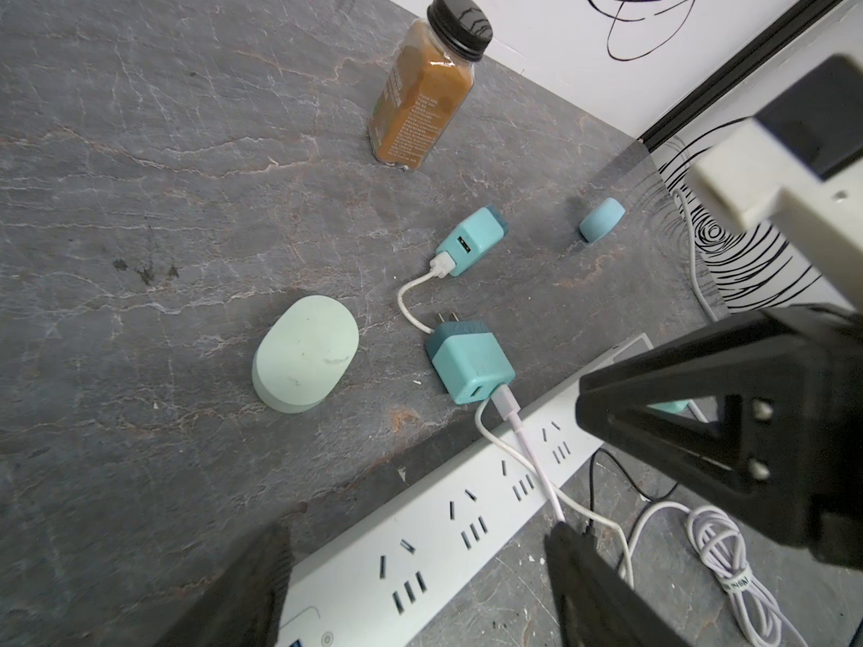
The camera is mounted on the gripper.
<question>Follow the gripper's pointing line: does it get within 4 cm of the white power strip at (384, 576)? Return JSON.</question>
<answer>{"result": false}</answer>
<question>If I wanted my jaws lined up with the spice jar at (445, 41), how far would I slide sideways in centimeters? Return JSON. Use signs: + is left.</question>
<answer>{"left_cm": -1.9}</answer>
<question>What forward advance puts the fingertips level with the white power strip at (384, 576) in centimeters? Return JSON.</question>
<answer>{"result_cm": 2.8}</answer>
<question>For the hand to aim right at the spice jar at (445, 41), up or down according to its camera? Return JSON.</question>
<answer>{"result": "up"}</answer>
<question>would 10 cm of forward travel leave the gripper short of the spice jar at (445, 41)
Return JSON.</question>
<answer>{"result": true}</answer>
